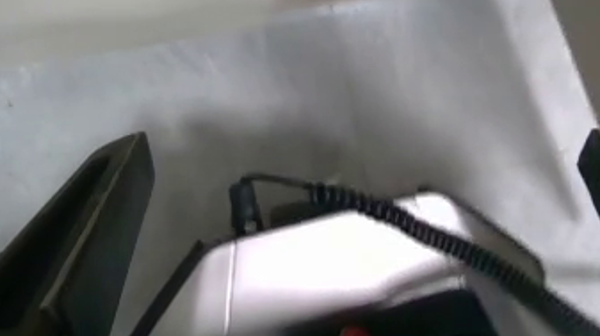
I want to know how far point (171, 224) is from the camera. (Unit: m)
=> 0.739 m
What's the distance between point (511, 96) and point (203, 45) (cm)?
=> 44.8 cm
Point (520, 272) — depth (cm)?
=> 56.9 cm
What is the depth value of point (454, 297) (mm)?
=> 556 mm
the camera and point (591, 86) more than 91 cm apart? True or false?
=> False
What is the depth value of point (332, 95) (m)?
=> 0.785 m
